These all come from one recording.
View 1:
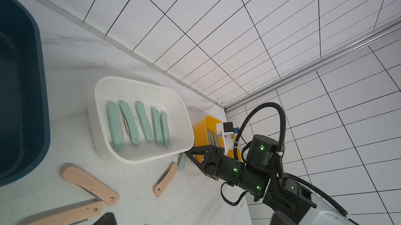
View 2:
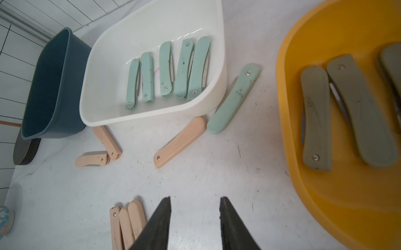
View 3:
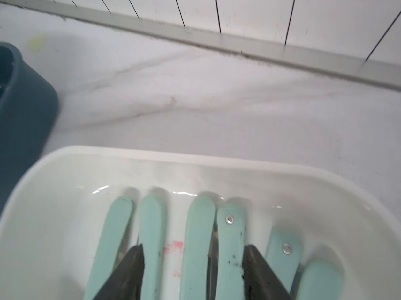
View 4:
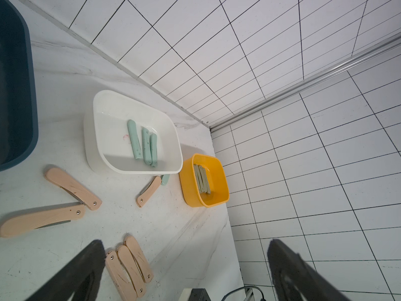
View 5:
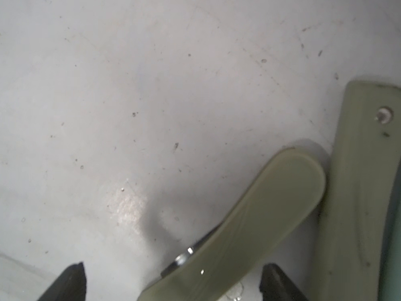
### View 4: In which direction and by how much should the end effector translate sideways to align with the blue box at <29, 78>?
My estimate is 0.207 m to the left.

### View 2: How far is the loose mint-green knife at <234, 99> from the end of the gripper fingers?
About 0.129 m from the loose mint-green knife at <234, 99>.

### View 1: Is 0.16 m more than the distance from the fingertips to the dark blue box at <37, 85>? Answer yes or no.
No

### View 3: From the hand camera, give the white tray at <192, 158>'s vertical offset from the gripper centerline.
Moving 0.014 m up aligns it.

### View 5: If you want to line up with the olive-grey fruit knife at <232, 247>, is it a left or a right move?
right

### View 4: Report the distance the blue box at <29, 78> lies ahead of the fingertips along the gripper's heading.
About 0.183 m along the axis.

